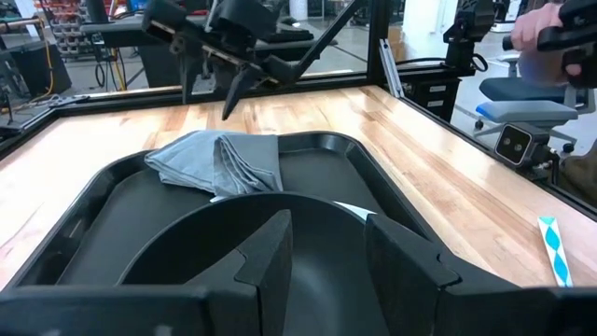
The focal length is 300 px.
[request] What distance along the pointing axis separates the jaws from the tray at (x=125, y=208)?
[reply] 0.218 meters or so.
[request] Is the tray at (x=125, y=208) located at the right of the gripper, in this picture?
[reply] No.
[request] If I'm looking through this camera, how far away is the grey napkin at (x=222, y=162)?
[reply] The depth is 0.359 meters.
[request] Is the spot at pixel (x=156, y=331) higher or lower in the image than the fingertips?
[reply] In the image, the spot at pixel (x=156, y=331) appears lower than the fingertips.
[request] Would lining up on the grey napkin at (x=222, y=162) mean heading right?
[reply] No.
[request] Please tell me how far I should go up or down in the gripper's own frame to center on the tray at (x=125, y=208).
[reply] For the arm to point straight at the tray at (x=125, y=208), its up/down shift in the gripper's own frame is 0.106 meters down.
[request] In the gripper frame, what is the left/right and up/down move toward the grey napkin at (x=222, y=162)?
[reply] It's 0.104 meters to the left and 0.058 meters down in the gripper's frame.
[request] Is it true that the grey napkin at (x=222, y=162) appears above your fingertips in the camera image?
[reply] Yes.
